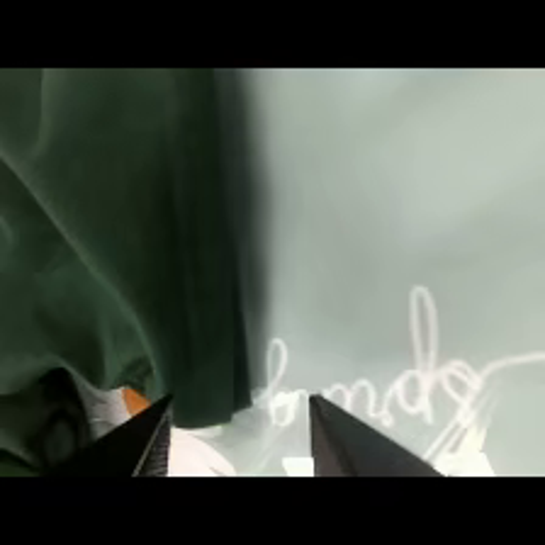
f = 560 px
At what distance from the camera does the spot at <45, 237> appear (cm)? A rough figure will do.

Roughly 28 cm.

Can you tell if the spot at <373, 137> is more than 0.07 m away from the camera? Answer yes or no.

Yes

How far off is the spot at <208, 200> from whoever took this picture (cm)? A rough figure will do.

Estimated at 21 cm.

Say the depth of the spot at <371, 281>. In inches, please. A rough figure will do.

I'd estimate 7 in.

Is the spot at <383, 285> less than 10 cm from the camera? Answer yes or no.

No

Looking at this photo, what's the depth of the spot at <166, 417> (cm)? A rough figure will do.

Around 18 cm.

